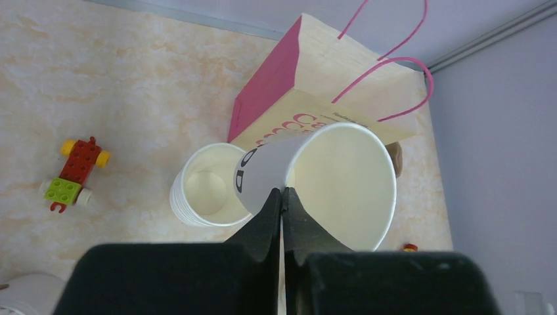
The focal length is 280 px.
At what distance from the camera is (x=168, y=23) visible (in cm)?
55.9

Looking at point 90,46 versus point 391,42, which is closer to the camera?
point 90,46

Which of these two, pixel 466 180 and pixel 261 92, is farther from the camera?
pixel 466 180

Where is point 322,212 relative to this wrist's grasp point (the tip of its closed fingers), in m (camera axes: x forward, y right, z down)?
(0.065, 0.030, 0.022)

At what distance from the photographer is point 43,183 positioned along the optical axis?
406 millimetres

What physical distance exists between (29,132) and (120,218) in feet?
0.614

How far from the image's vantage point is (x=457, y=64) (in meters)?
0.868

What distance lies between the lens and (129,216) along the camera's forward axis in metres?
0.468

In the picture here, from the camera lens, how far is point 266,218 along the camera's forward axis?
3.96 inches

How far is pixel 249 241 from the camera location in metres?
0.081

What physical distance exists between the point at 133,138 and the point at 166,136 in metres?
0.054

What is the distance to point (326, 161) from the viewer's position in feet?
0.684

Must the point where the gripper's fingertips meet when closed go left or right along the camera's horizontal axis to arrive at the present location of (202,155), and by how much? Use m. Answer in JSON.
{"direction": "left", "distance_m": 0.090}

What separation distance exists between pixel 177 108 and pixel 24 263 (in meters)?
0.325

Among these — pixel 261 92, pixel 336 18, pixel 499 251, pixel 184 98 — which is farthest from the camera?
pixel 499 251

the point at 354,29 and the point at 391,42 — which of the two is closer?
the point at 354,29

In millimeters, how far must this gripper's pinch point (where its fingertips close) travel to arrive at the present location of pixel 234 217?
189

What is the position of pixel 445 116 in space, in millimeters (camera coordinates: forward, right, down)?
(901, 520, -132)

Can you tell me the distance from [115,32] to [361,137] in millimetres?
531

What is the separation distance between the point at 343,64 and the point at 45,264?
51.0 cm

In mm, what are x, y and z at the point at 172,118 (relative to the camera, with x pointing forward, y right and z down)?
(529, -207, -73)

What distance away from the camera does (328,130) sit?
0.522 feet

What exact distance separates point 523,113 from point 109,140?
948 millimetres

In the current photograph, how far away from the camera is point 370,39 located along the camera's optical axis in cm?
75.2

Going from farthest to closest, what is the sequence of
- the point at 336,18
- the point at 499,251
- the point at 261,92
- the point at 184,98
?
the point at 499,251, the point at 336,18, the point at 184,98, the point at 261,92

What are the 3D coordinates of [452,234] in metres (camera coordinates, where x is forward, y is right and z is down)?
(0.853, 0.513, 0.234)

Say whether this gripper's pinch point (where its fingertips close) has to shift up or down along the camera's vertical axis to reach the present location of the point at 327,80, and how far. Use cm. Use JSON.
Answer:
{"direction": "up", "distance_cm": 11.6}
